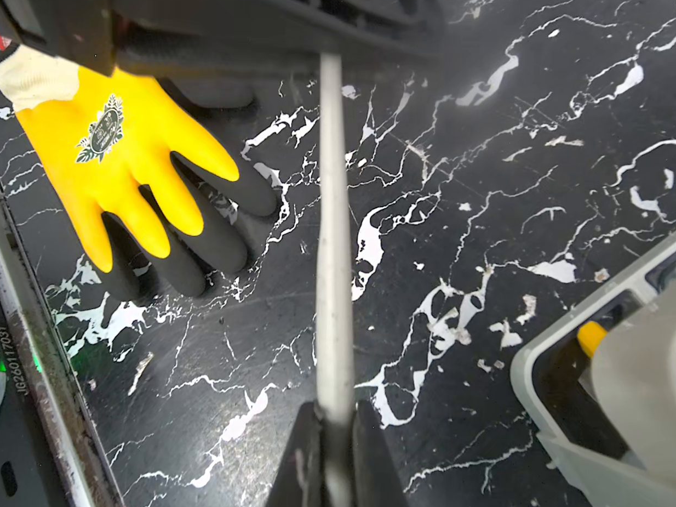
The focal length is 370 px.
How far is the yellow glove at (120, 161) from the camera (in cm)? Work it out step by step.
Physical size ≈ 9.2 cm
Edges: (59, 197), (193, 119)
Size in pixels = sqrt((193 - 59)^2 + (197 - 119)^2) = 155 px
Distance = focal length * physical size / size in pixels = 370 * 9.2 / 155 = 22.0 cm
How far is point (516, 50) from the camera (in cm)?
24.5
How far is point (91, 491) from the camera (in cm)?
18.5
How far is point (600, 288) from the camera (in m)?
0.188
